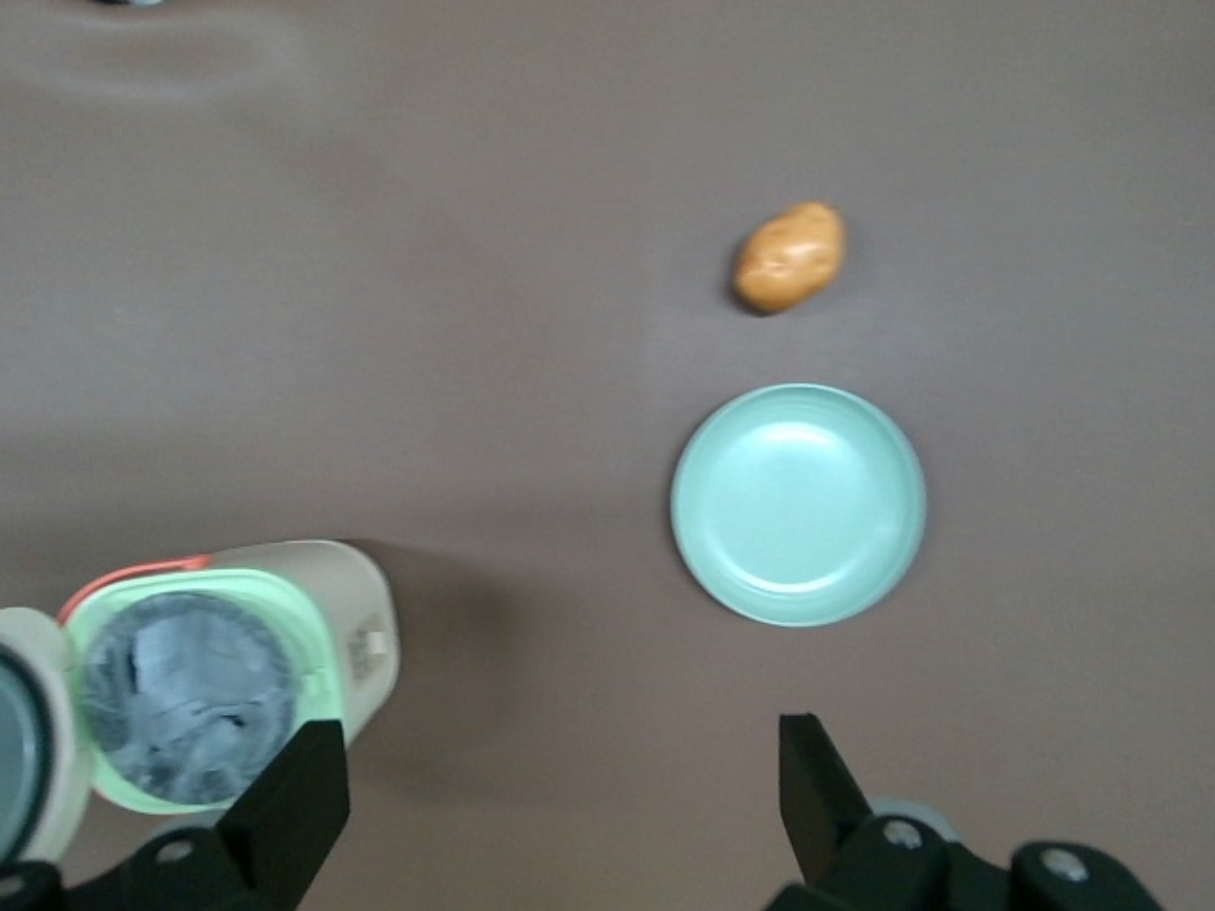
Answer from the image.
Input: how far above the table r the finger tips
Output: approximately 466 mm
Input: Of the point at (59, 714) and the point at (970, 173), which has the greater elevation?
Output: the point at (59, 714)
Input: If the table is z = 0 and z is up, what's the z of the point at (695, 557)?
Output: approximately 18 mm
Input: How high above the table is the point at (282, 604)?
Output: approximately 170 mm
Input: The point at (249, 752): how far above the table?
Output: approximately 180 mm
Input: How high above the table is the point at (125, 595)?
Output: approximately 175 mm
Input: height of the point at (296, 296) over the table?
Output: approximately 0 mm
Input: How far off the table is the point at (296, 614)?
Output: approximately 167 mm
